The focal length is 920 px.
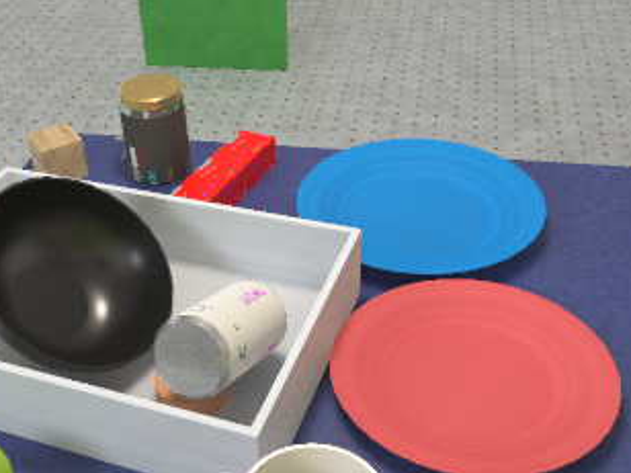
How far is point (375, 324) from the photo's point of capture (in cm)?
82.6

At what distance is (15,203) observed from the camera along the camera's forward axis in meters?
0.800

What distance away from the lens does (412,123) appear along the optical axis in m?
2.690

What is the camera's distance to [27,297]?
805 millimetres

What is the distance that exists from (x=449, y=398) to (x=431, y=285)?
13.0 centimetres

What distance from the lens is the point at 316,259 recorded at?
0.864 meters

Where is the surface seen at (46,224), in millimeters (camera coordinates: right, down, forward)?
(-248, -11, 835)

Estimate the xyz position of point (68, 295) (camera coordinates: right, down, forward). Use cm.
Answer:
(-22.6, 5.5, 83.3)

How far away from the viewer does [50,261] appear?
838 mm

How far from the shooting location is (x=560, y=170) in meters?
1.054

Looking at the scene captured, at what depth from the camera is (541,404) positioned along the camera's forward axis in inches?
29.92

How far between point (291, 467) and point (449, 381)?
22.8 centimetres

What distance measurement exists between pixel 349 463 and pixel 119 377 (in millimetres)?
278

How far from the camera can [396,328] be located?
0.827 m

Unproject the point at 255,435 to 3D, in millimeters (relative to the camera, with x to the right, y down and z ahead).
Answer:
(-42, 137, 638)
